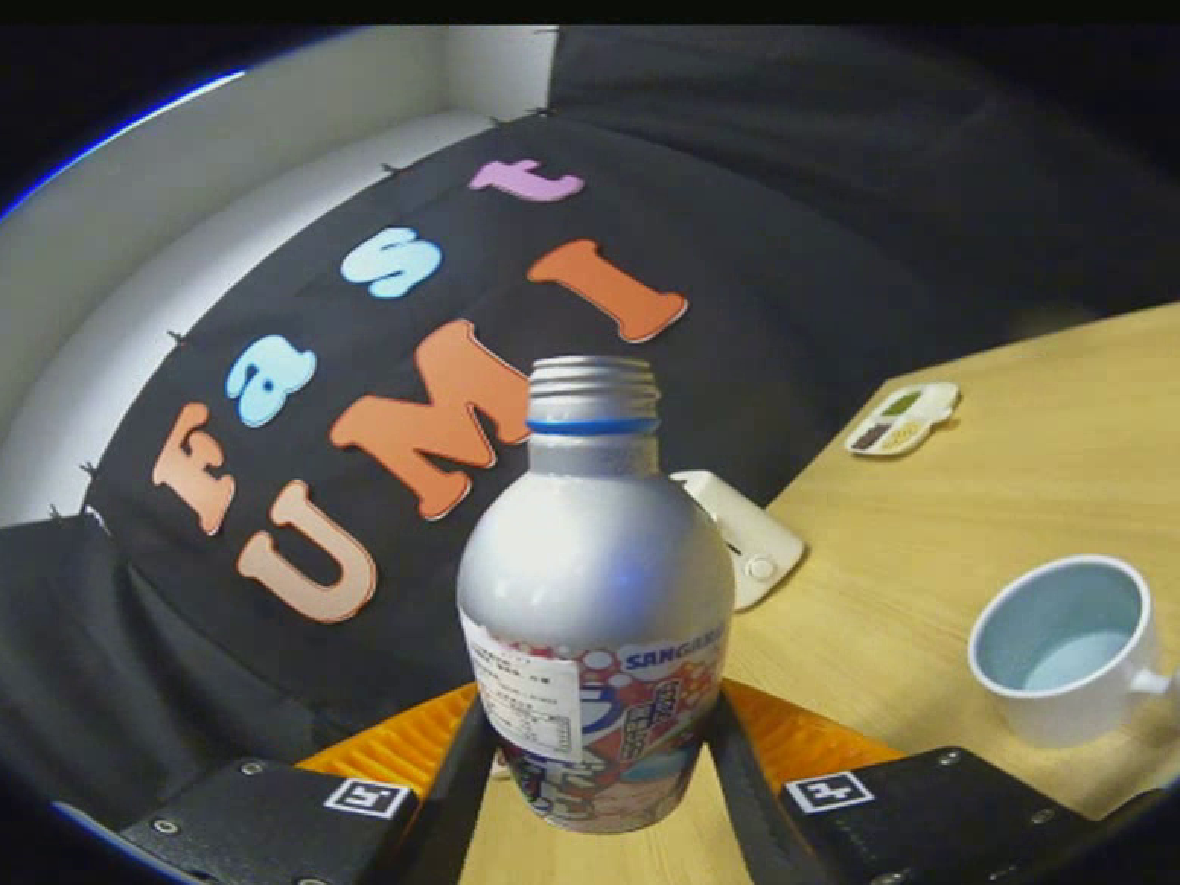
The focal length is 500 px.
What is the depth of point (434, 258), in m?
0.757
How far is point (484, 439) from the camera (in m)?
0.808
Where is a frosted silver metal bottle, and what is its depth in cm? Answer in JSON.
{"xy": [594, 578], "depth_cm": 9.1}
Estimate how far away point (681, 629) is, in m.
0.094
